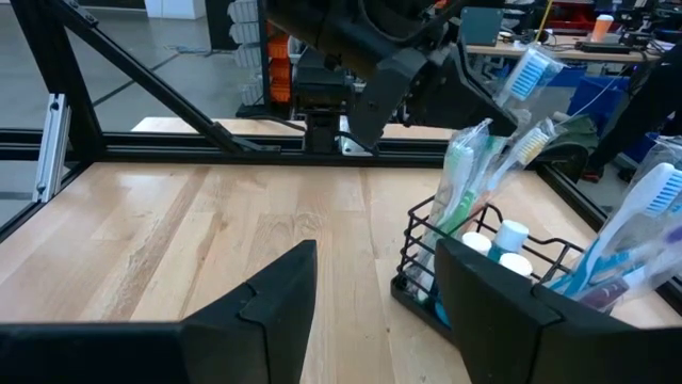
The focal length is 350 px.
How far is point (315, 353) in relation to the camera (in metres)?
0.294

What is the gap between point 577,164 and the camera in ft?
1.898

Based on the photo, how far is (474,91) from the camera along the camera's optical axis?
9.28 inches

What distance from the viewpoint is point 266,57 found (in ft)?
8.024

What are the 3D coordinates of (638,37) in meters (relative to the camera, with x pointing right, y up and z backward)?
(1.847, 0.976, -2.132)

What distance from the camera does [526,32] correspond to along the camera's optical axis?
2.228 meters

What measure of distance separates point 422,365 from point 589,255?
15.6 cm

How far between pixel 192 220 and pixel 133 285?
11.0 cm

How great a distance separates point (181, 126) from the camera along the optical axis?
63.8cm

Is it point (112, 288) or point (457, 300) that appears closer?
point (457, 300)

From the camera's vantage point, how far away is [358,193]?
1.644 feet

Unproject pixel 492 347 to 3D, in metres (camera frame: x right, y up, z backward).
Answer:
(0.032, -0.032, -0.073)

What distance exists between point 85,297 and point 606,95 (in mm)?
3408

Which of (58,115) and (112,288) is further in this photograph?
(58,115)

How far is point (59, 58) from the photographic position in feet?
1.482

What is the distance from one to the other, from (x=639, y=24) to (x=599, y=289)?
3.165 metres

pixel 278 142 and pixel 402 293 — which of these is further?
pixel 278 142

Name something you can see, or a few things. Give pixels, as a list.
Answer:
- caddy (415, 260)
